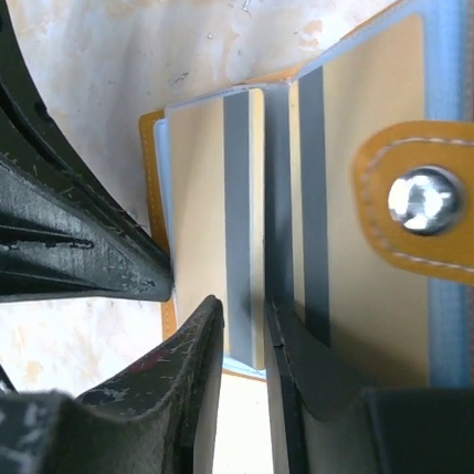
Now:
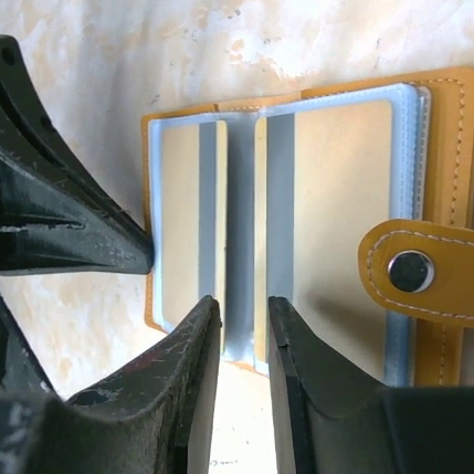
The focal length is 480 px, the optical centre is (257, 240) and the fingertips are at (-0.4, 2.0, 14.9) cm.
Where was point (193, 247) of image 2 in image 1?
[220, 265]
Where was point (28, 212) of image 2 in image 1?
[16, 225]
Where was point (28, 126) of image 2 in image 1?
[21, 116]
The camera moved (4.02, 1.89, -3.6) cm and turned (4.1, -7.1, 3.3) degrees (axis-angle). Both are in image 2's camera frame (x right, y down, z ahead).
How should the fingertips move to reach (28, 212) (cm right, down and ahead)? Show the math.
In image 1: (16, 225)
Lens distortion: small
Corrected for the turn = (16, 225) rotated by (-4.1, 7.1, -3.3) degrees = (87, 271)
Disparity in x = 87 − 28 = 59 px
Pixels from centre = 87 − 257 = -170 px
Depth = (focal length × move right − pixels from centre × move ahead) ÷ disparity = (480 × 4.02 − (-170) × (-3.6)) ÷ 59 = (1929.6 − 612) ÷ 59 = 1317.6 ÷ 59 = 22.3 cm
Right of the camera = (x − centre x) × depth ÷ focal length = (28 − 257) × 22.3 ÷ 480 = -10.6 cm
Down from the camera = (y − centre y) × depth ÷ focal length = (212 − 240) × 22.3 ÷ 480 = -1.3 cm
From the fingertips = (right, down, depth) − fingertips = (-10.6, -1.3, 22.3) − (-0.4, 2.0, 14.9) = (-10.2, -3.3, 7.4) cm
Would closing now pinch that exact spot? no
